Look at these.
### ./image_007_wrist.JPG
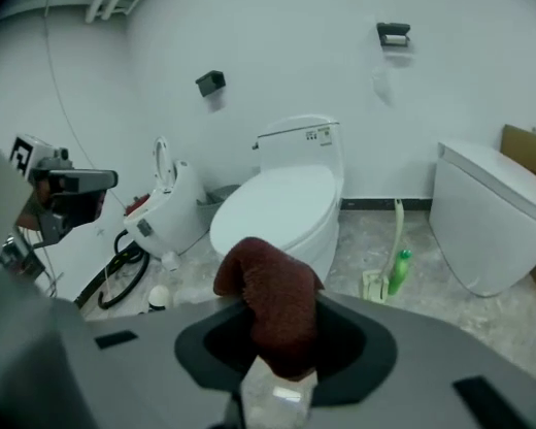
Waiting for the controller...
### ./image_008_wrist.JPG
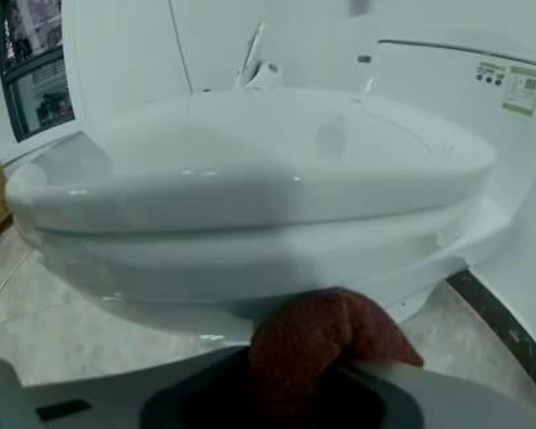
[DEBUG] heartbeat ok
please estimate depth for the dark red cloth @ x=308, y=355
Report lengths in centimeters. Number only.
7.1
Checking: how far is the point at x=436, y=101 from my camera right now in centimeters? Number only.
26.8
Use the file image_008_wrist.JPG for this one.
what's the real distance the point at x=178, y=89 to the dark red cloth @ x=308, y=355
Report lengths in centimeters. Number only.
187.5
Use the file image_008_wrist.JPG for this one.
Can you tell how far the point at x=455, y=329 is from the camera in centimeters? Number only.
38.9
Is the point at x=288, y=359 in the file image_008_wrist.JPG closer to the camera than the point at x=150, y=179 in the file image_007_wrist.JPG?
Yes
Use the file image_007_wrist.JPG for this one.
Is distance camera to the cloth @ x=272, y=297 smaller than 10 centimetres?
Yes
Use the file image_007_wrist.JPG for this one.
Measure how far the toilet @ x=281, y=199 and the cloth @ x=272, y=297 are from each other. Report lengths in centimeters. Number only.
36.7
